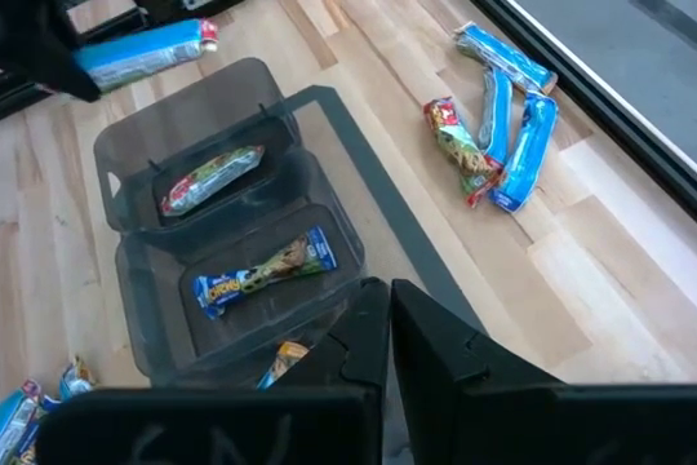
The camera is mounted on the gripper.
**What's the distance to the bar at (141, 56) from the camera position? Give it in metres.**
0.291 metres

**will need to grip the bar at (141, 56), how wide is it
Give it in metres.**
0.032 metres

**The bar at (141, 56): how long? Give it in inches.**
3.7 inches

